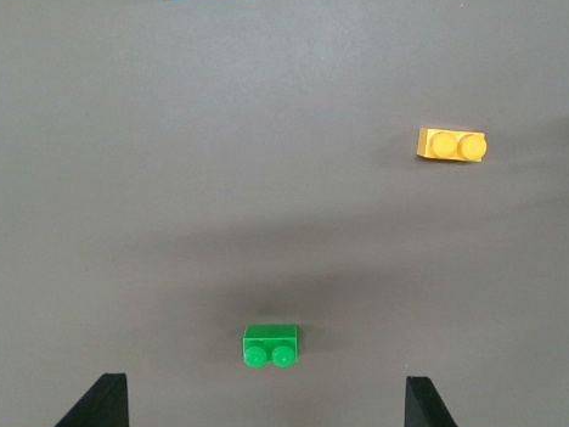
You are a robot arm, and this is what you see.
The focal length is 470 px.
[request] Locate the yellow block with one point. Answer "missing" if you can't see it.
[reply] (452, 144)
